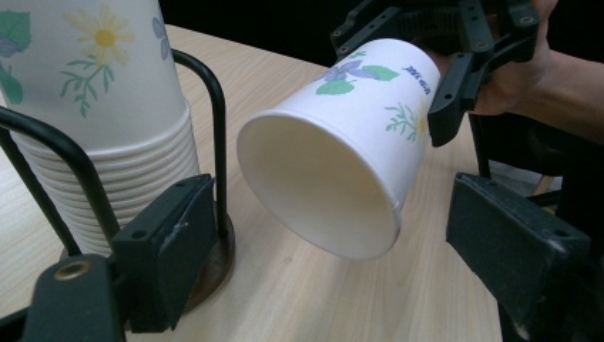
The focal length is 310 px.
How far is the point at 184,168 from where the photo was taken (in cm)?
15.7

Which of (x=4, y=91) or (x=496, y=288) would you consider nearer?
(x=496, y=288)

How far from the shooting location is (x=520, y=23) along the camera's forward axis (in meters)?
0.14

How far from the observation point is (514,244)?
2.59 inches

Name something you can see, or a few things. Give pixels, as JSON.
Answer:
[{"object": "wire holder", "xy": [220, 130]}]

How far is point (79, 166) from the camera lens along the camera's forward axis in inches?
4.21

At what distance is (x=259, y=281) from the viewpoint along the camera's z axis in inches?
8.29

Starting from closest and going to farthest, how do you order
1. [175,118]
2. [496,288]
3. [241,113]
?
[496,288] → [175,118] → [241,113]

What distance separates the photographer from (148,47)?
0.12 meters

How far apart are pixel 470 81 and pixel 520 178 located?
160.6 cm

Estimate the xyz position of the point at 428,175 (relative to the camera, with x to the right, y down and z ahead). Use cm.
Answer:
(13.6, 0.5, 33.5)

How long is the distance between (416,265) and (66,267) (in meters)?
0.23

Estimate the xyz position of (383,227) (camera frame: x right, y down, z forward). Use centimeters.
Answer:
(2.7, 1.8, 10.1)

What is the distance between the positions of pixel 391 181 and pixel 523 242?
38 millimetres

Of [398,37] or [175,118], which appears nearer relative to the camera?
[175,118]

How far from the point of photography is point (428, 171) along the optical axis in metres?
0.34

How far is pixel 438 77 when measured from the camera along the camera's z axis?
0.456ft

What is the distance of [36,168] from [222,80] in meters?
0.34
